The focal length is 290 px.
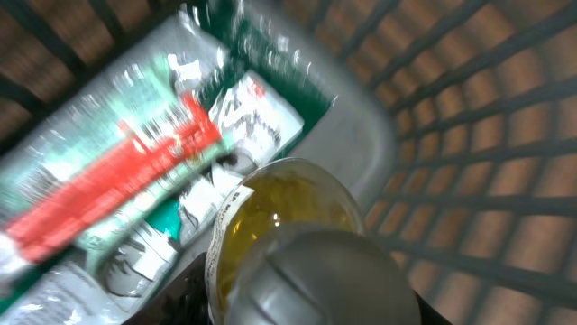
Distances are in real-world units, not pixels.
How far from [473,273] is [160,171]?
0.170 meters

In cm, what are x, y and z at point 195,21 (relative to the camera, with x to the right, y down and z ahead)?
(-7.3, -11.0, 22.5)

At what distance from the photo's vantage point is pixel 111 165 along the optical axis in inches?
6.48

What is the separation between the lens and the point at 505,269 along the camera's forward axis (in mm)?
123

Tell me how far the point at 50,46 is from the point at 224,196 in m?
0.136

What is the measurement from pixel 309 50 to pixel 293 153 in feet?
0.291

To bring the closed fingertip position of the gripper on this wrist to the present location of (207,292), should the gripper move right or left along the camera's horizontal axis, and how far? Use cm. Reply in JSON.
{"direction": "left", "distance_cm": 1.9}

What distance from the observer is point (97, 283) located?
0.185 m

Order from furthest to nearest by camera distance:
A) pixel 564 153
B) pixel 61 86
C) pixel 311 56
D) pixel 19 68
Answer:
pixel 311 56
pixel 61 86
pixel 19 68
pixel 564 153

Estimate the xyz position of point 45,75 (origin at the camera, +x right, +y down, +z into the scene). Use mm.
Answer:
(-150, -54, 178)

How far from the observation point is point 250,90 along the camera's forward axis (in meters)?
0.224

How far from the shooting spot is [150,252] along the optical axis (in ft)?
0.627

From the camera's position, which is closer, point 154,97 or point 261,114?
point 154,97

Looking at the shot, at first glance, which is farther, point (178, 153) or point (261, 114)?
point (261, 114)

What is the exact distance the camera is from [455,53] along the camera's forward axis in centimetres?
18.1

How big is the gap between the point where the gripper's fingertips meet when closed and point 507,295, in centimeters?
9.2

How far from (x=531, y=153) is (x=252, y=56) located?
19.2cm

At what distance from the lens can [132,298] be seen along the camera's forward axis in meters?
0.186

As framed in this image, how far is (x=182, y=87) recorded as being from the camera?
212 mm

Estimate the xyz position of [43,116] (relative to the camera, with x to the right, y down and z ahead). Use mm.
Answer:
(-160, -31, 189)

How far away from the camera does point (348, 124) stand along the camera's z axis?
0.254m

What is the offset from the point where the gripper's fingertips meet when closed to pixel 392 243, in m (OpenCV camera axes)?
(0.069, 0.018, 0.096)

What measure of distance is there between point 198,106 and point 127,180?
59 mm

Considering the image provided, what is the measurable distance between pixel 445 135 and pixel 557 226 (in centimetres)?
10.0

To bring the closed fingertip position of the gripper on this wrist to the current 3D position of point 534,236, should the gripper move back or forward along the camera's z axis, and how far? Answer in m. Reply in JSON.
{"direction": "forward", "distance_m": 0.028}

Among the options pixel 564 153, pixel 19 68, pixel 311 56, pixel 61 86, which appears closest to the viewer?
pixel 564 153

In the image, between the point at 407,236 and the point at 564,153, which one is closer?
the point at 564,153
